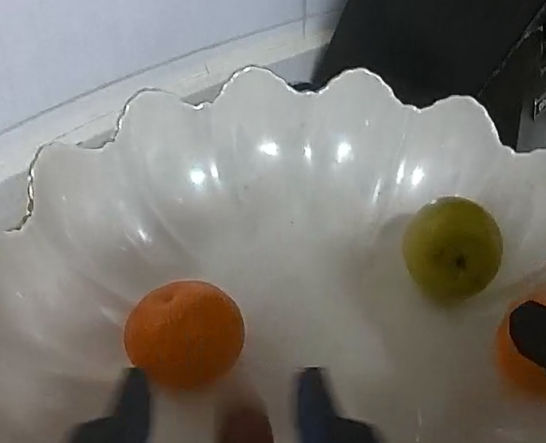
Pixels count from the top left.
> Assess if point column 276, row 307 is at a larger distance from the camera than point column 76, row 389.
yes
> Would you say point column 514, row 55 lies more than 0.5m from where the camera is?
no
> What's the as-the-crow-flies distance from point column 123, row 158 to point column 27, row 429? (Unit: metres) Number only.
0.137
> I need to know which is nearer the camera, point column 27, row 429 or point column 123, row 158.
point column 27, row 429
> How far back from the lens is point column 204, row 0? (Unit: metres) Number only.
0.290
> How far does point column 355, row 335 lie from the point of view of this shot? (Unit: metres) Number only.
0.217
